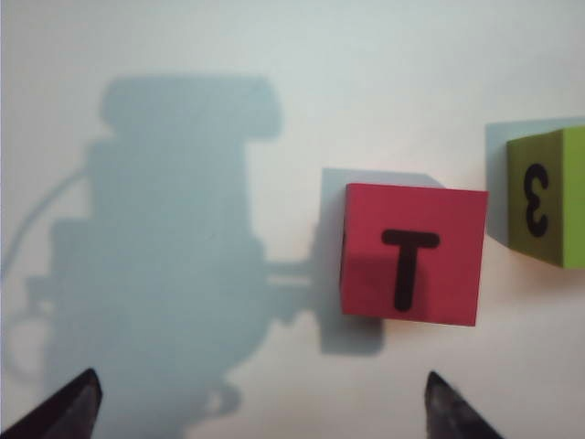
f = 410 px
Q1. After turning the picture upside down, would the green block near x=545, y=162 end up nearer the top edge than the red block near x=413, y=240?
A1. no

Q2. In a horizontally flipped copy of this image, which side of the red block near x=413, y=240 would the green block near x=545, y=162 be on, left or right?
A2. left

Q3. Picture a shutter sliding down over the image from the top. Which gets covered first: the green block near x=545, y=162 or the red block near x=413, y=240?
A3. the green block

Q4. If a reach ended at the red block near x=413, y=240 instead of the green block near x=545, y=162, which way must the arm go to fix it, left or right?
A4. right

